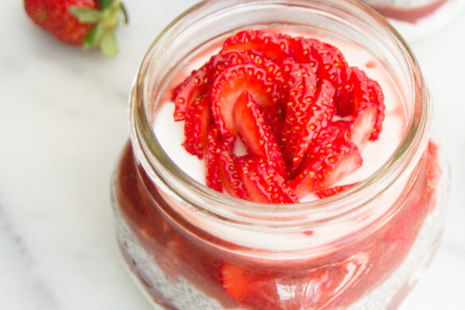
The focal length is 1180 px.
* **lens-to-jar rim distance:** 0.27 metres
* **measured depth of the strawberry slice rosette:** 0.30 metres
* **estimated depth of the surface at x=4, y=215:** 0.35 metres
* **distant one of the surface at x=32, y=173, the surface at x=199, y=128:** the surface at x=32, y=173
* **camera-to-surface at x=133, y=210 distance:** 0.31 metres
